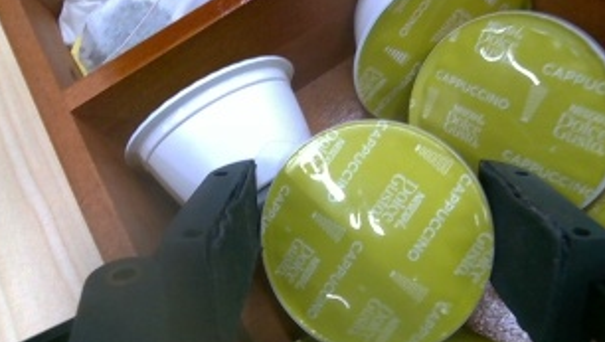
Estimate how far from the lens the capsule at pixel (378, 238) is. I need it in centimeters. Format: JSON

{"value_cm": 8.2}

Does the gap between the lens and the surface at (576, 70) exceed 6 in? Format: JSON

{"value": false}

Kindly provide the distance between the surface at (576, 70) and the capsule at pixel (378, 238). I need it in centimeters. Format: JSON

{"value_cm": 5.7}

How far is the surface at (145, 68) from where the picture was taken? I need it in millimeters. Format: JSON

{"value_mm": 111}

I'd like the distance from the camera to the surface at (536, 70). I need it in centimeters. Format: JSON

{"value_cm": 9.4}

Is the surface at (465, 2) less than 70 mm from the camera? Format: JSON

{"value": false}

